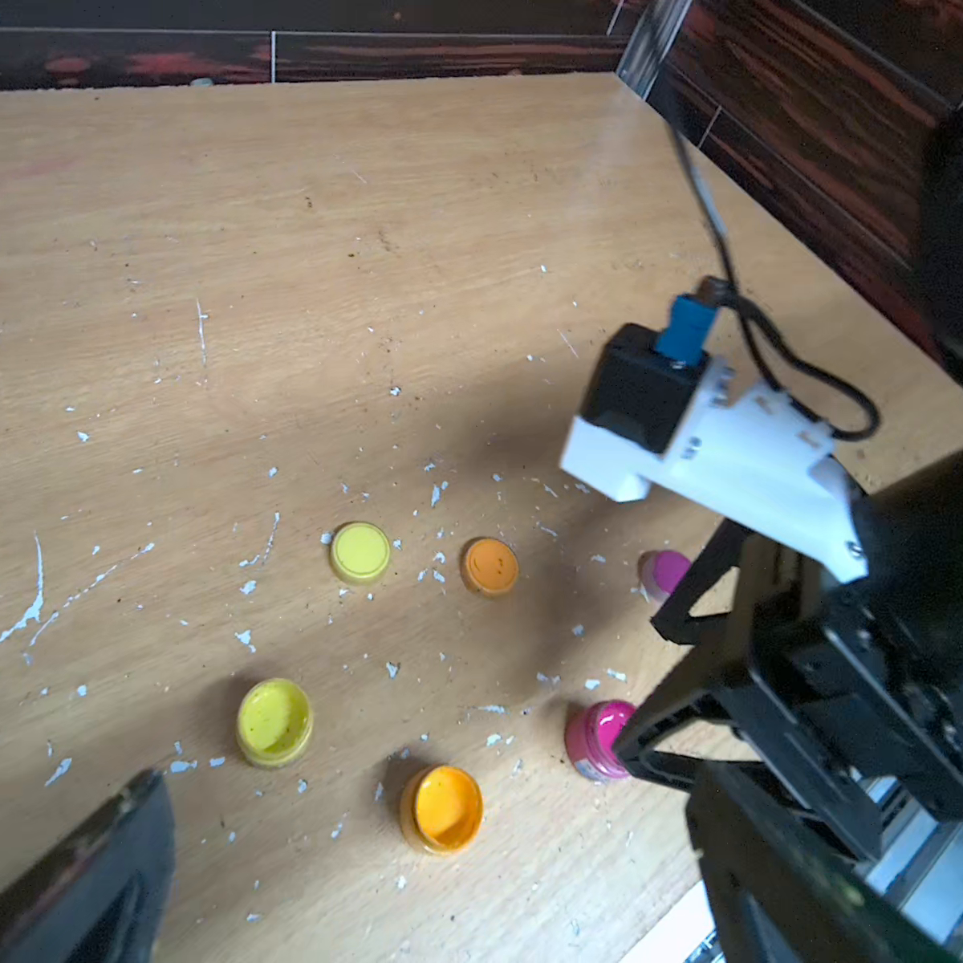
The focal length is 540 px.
Q: Would the pink paint jar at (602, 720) survive a crop that discards everything to the left of the gripper?
a: yes b: no
A: a: yes
Q: Suppose a toss meant for the yellow lid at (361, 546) hit the pink paint jar instead. Did it go wide to the left or right of the target, as seen by the camera?
a: right b: left
A: a: right
